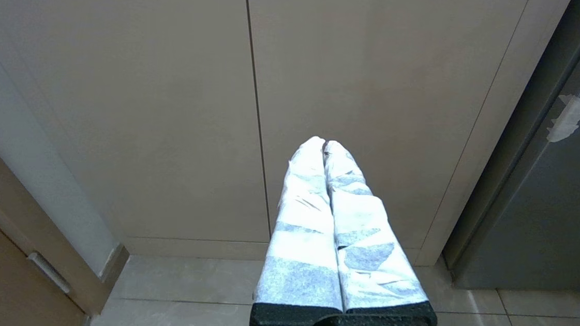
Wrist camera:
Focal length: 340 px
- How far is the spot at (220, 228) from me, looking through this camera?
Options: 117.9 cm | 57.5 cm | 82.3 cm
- 117.9 cm
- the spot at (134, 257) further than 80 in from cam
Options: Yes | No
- No
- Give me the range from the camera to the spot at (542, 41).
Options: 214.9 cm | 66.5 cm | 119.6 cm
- 66.5 cm
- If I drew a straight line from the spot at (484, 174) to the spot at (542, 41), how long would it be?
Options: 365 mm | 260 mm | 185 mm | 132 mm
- 365 mm
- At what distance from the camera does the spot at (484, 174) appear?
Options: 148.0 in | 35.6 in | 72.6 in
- 35.6 in
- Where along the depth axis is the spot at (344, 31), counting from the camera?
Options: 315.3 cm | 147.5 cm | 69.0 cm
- 69.0 cm
